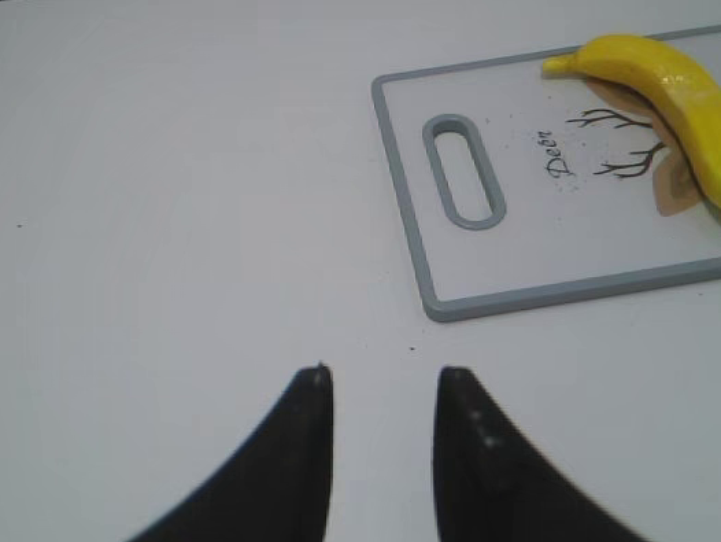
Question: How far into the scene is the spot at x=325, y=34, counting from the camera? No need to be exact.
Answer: About 58 cm from the camera.

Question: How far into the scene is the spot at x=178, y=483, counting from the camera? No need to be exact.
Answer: About 35 cm from the camera.

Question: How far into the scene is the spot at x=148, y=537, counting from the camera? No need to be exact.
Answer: About 7 cm from the camera.

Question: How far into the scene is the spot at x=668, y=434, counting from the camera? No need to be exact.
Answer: About 35 cm from the camera.

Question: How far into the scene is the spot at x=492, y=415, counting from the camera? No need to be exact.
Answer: About 10 cm from the camera.

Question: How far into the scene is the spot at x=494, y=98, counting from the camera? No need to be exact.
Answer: About 50 cm from the camera.

